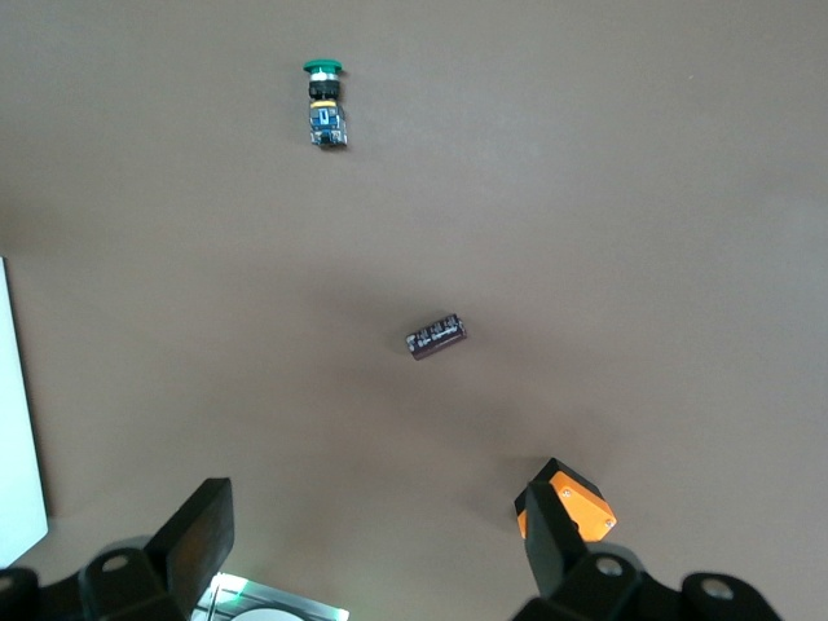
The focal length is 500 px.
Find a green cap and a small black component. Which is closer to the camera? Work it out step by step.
Green cap: pixel (324, 65), depth ≈ 47.8 cm
Small black component: pixel (444, 333), depth ≈ 53.8 cm
Depths: 47.8 < 53.8
Closer: green cap
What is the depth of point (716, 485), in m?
0.588
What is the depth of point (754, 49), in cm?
48.7
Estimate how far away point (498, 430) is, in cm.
58.4
